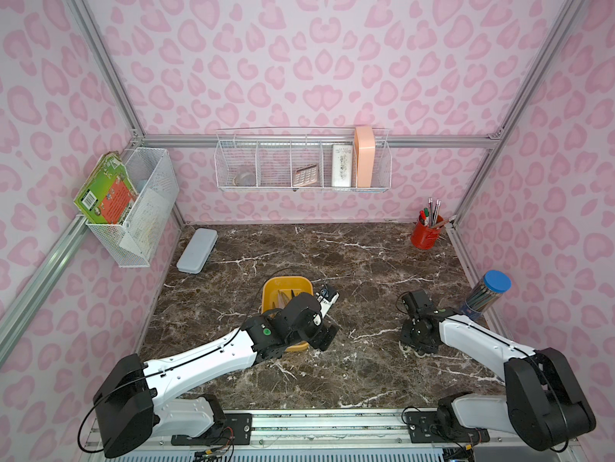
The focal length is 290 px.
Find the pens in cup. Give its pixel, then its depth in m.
(428, 216), 1.105 m
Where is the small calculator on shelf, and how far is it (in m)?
(309, 174), 0.959 m
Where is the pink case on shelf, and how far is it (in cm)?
(364, 138), 83.1 cm
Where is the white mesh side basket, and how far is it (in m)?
(123, 199), 0.795 m
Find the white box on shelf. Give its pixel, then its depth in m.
(341, 154), 0.935 m
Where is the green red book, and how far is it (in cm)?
(106, 197), 72.9 cm
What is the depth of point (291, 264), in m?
1.10
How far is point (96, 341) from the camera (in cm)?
78.4
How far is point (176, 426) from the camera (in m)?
0.54
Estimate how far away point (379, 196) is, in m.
1.19
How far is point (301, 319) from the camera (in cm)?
58.6
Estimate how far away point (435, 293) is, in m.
1.01
